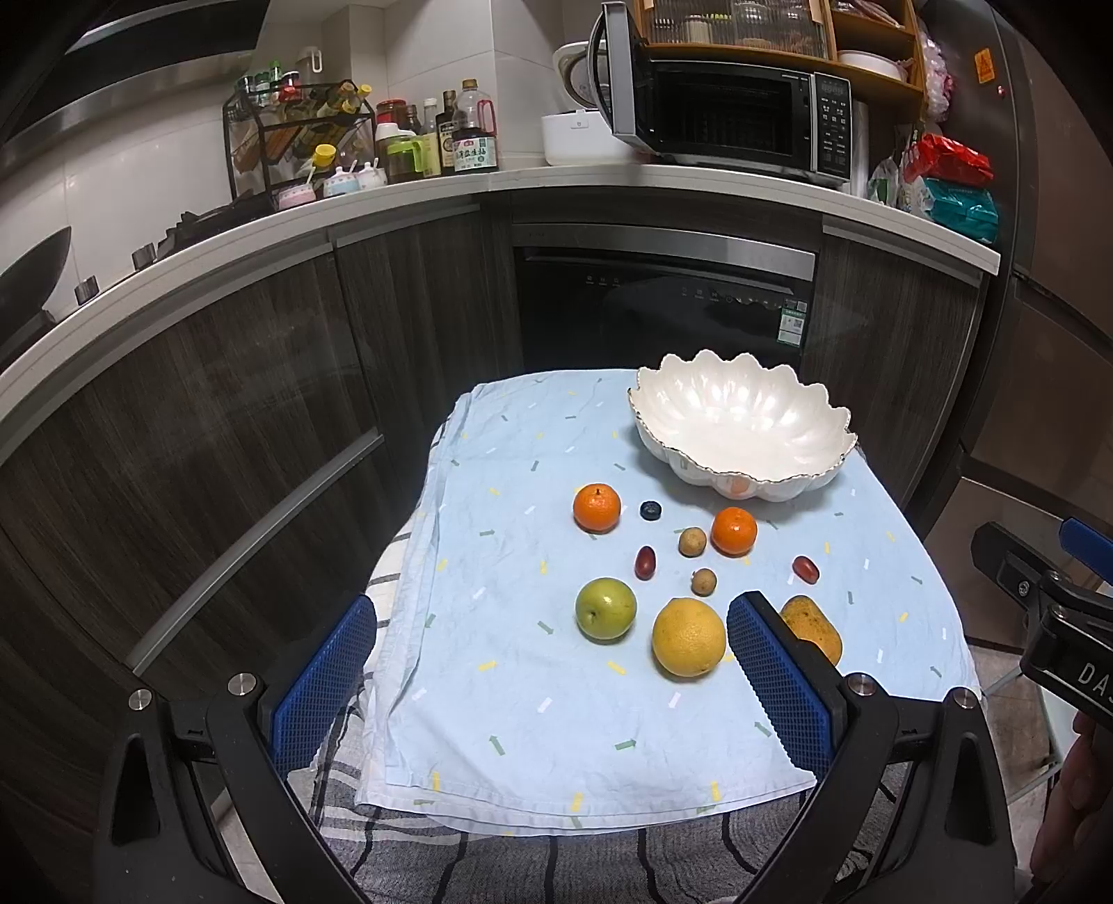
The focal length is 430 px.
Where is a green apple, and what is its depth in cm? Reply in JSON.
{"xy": [604, 603], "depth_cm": 30.4}
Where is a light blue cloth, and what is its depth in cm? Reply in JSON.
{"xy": [500, 717], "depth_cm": 27.3}
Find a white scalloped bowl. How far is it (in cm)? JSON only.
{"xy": [743, 428], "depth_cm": 53.2}
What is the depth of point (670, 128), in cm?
67.0
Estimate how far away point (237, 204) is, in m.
0.529
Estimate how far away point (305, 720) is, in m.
0.064
